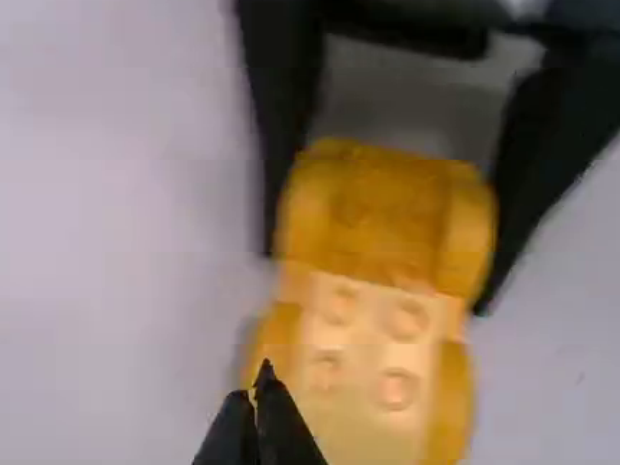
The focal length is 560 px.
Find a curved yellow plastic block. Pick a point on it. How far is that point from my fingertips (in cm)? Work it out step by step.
Where the fingertips would meet: pixel (255, 415), depth: about 9.5 cm
Curved yellow plastic block: pixel (386, 231), depth: about 15.0 cm
Forward = object depth - fingertip depth = 15.0 - 9.5 = 5.5 cm
Right of the fingertips: about 3.5 cm
Down from the fingertips: about -2.9 cm
Total distance = sqrt(forward^2 + right^2 + down^2) = sqrt(5.5^2 + 3.5^2 + (-2.9)^2) = 7.1 cm
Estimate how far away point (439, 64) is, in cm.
21.8
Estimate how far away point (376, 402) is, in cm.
13.7
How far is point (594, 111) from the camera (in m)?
0.133
